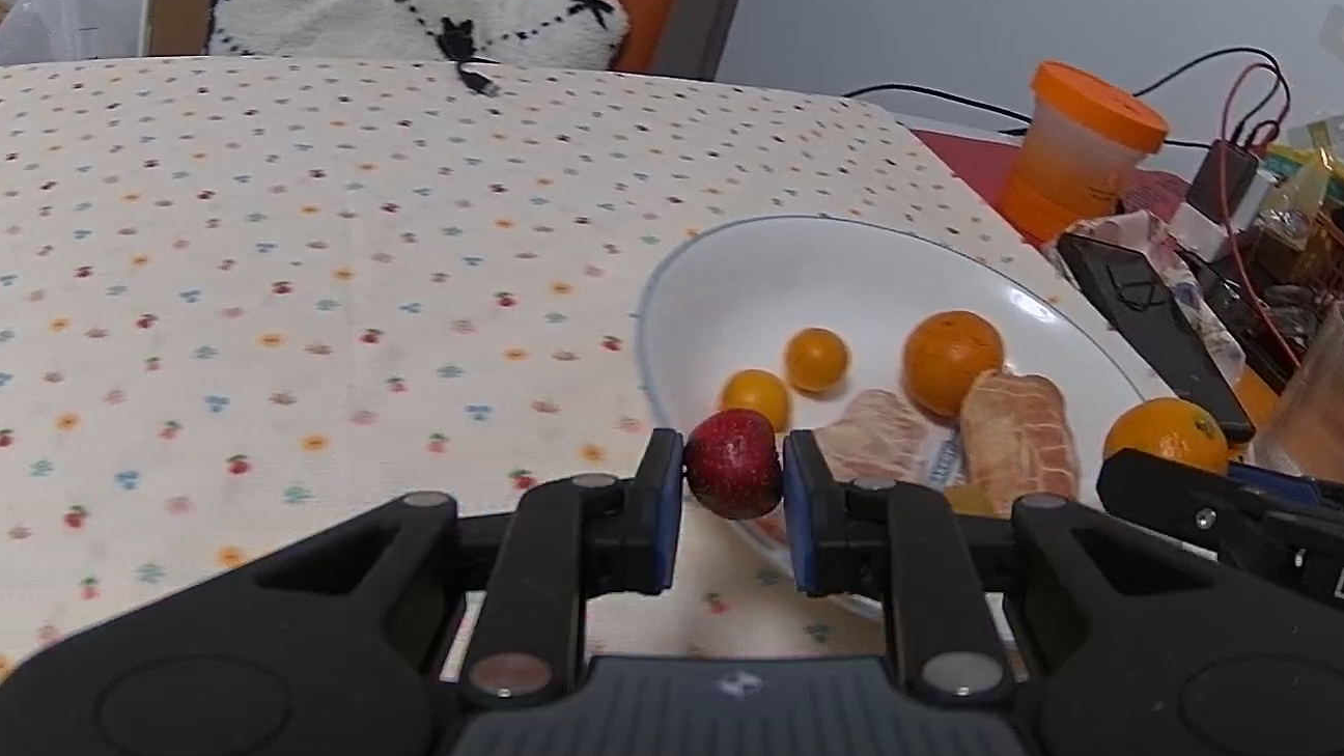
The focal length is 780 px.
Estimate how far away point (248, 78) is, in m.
0.379
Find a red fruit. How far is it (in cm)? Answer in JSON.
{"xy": [730, 450], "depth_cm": 14.8}
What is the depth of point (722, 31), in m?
1.876
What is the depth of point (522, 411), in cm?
24.4
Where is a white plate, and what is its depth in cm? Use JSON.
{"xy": [724, 305], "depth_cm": 28.6}
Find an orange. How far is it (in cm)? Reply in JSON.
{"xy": [949, 352], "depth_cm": 27.9}
